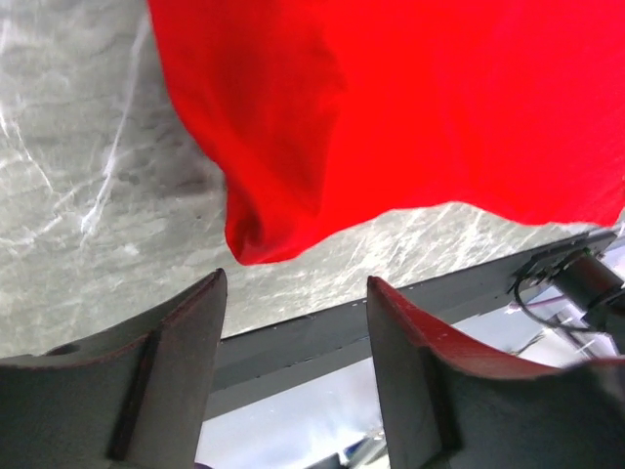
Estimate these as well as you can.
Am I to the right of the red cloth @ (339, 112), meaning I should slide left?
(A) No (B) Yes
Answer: A
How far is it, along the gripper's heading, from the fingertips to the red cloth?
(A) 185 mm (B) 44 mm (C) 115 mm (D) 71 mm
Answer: D
